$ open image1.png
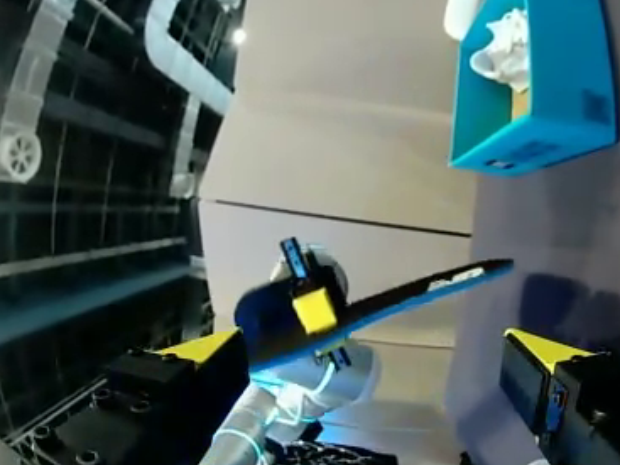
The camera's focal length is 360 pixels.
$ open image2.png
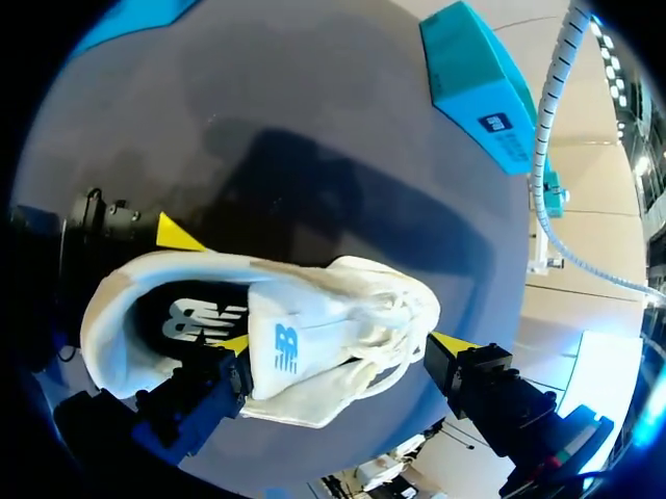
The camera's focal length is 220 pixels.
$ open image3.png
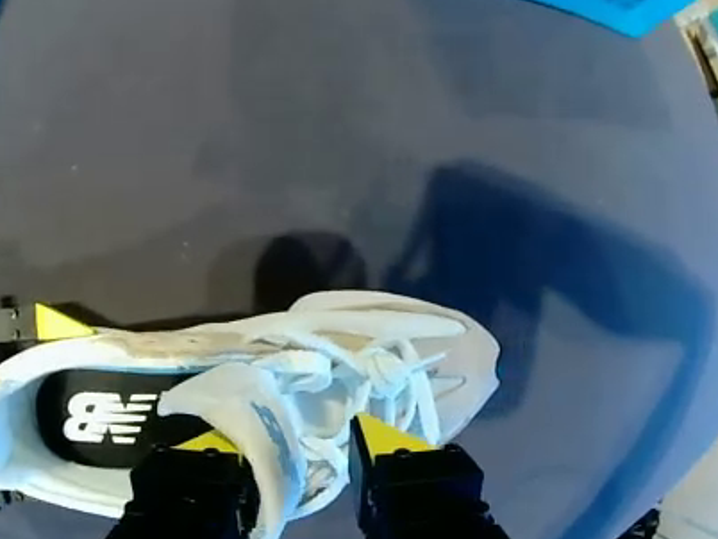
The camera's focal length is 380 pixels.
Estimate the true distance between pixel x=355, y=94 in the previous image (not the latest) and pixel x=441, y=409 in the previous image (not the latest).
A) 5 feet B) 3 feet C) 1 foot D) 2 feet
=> D
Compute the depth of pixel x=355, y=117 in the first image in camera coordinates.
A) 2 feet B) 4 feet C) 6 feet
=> C
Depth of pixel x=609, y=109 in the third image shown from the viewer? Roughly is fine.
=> 1 foot
